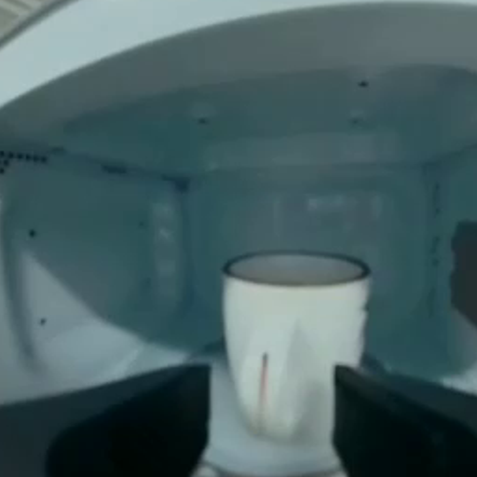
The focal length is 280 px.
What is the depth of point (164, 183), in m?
0.32
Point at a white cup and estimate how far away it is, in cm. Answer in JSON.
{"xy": [291, 308], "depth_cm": 12.0}
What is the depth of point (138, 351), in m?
0.23
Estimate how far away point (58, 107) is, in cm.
9.5
